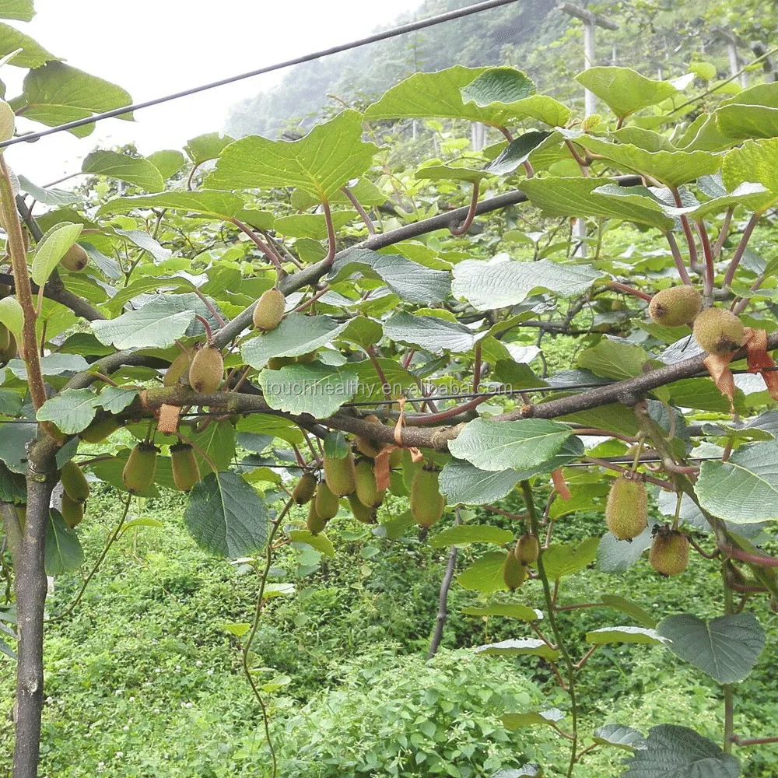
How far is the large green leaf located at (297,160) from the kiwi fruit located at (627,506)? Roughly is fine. Somewhere around 454 mm.
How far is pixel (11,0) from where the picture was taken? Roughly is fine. Roughly 1107 mm from the viewpoint.
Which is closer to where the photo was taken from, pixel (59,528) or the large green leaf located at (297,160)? The large green leaf located at (297,160) is the nearer one.
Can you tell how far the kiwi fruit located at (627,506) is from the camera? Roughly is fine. 1009 mm or so.
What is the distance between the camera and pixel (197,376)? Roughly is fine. It's about 1082 mm away.
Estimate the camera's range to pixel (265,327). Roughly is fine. Pixel (265,327) sits about 1054 mm away.
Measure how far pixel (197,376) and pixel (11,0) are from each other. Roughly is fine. ~441 mm
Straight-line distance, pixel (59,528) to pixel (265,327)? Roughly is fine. My estimate is 465 mm.
